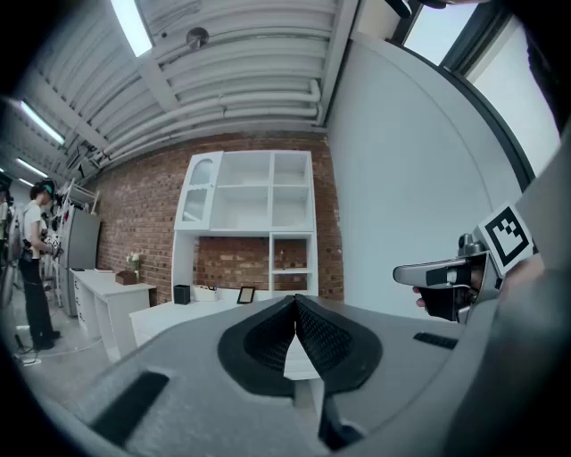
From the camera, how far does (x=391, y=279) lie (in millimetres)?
573

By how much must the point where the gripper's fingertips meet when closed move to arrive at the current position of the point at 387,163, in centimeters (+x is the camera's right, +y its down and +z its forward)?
(51.6, -40.3, 47.9)

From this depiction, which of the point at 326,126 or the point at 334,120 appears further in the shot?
the point at 326,126

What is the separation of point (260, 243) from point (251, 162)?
0.689 m

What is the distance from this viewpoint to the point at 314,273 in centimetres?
79.9

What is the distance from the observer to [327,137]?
1.404 metres

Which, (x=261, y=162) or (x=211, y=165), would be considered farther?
(x=261, y=162)

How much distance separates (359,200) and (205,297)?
1.302m

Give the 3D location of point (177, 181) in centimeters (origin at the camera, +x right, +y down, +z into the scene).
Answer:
(-122.8, -52.5, 119.9)

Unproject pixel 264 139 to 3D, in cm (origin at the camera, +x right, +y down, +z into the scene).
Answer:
(-28.1, -101.1, 135.2)

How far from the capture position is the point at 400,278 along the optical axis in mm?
161

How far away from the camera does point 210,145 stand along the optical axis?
4.332 feet

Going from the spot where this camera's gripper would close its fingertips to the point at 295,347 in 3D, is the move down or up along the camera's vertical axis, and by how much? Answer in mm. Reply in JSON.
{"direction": "down", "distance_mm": 417}

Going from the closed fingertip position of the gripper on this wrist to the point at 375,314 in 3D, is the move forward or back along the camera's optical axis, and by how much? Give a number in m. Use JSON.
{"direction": "back", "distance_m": 0.044}

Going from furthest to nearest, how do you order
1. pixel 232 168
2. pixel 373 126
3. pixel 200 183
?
1. pixel 232 168
2. pixel 200 183
3. pixel 373 126

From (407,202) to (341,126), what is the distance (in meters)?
1.014

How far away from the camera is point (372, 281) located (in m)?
0.722

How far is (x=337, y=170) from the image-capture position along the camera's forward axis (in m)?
1.213

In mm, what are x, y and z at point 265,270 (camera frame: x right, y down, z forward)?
(-196, 334, 1069)

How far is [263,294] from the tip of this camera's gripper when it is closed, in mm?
976

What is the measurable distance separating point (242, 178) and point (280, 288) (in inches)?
39.29

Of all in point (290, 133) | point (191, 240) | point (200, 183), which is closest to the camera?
point (200, 183)

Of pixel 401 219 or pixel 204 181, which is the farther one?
pixel 204 181

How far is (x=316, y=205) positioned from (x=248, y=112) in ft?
3.894

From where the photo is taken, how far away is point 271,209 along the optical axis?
2.829 feet

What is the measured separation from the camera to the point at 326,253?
1.119m

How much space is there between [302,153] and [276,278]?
39.79 inches
